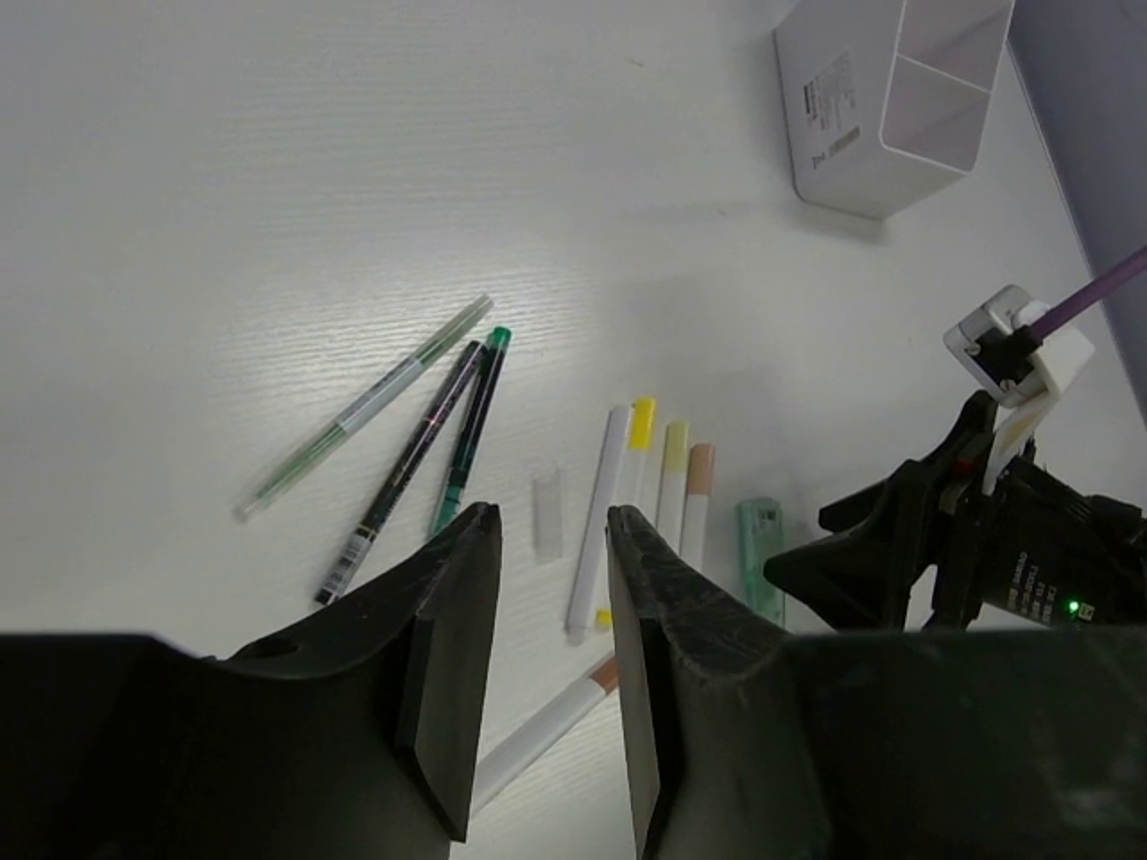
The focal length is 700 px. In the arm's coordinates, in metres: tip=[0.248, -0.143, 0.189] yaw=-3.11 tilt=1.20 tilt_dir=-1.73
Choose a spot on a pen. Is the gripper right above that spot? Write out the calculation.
Pen: at (361, 541)
Where the gripper would land: (382, 574)
Error right in the image ≈ -0.012 m
Error up in the image ≈ 0.012 m
Image right, in the arm's axes = (cos(yaw), sin(yaw)) = (cos(-3.11), sin(-3.11)) = (-1.000, -0.032)
Image up, in the arm's axes = (-sin(yaw), cos(yaw)) = (0.032, -1.000)
Move = error right · image right + error up · image up = -0.012 · (-1.000, -0.032) + 0.012 · (0.032, -1.000) = (0.012, -0.012) m
New position = tip + move = (0.248, -0.143) + (0.012, -0.012) = (0.260, -0.155) m
Length of the move = √(0.012² + (-0.012)²) = 0.017 m
Lined up (within 0.02 m)? 0.017 < 0.02, so yes
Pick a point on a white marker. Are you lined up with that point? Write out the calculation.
White marker: at (592, 565)
Where the gripper would land: (382, 574)
Error right in the image ≈ 0.102 m
Error up in the image ≈ 0.007 m
Image right, in the arm's axes = (cos(yaw), sin(yaw)) = (cos(-3.11), sin(-3.11)) = (-1.000, -0.032)
Image up, in the arm's axes = (-sin(yaw), cos(yaw)) = (0.032, -1.000)
Move = error right · image right + error up · image up = 0.102 · (-1.000, -0.032) + 0.007 · (0.032, -1.000) = (-0.102, -0.010) m
New position = tip + move = (0.248, -0.143) + (-0.102, -0.010) = (0.146, -0.153) m
Length of the move = √((-0.102)² + (-0.010)²) = 0.102 m
Lined up (within 0.02 m)? 0.102 ≥ 0.02, so no
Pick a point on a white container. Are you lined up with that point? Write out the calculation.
White container: at (886, 79)
Where the gripper would land: (382, 574)
Error right in the image ≈ 0.256 m
Error up in the image ≈ 0.290 m
Image right, in the arm's axes = (cos(yaw), sin(yaw)) = (cos(-3.11), sin(-3.11)) = (-1.000, -0.032)
Image up, in the arm's axes = (-sin(yaw), cos(yaw)) = (0.032, -1.000)
Move = error right · image right + error up · image up = 0.256 · (-1.000, -0.032) + 0.290 · (0.032, -1.000) = (-0.247, -0.298) m
New position = tip + move = (0.248, -0.143) + (-0.247, -0.298) = (0.001, -0.441) m
Length of the move = √((-0.247)² + (-0.298)²) = 0.387 m
Lined up (within 0.02 m)? 0.387 ≥ 0.02, so no
